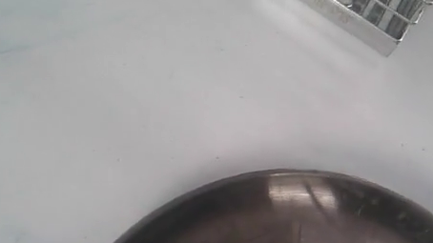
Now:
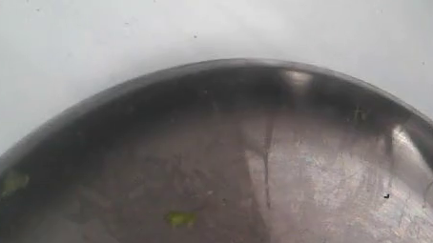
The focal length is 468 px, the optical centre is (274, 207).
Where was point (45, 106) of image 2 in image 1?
[130, 216]
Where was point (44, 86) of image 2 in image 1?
[129, 203]
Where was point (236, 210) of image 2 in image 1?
out of view
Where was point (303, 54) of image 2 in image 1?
[304, 155]
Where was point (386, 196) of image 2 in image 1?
out of view
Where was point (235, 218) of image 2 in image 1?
out of view
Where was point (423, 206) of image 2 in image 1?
out of view
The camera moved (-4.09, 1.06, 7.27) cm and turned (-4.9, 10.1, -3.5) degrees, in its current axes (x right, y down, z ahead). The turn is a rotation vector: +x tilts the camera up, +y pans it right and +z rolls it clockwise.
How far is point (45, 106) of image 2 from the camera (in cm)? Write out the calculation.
Match in image 1: (130, 216)
Lens distortion: small
With the camera's turn undone = (130, 216) rotated by (4.9, -10.1, 3.5) degrees = (34, 163)
Shift in y = 163 - 106 = 57 px
Pixels from centre = 163 - 207 = -44 px
Depth = (focal length × move down - pixels from centre × move ahead) / shift = (468 × 1.06 - (-44) × 7.27) / 57 = (496.08 - (-319.88)) / 57 = 815.96 / 57 = 14.3 cm
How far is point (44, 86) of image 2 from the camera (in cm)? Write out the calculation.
Match in image 1: (129, 203)
Lens distortion: small
With the camera's turn undone = (129, 203) rotated by (4.9, -10.1, 3.5) degrees = (33, 149)
Shift in y = 149 - 86 = 63 px
Pixels from centre = 149 - 207 = -58 px
Depth = (focal length × move down - pixels from centre × move ahead) / shift = (468 × 1.06 - (-58) × 7.27) / 63 = (496.08 - (-421.66)) / 63 = 917.74 / 63 = 14.6 cm
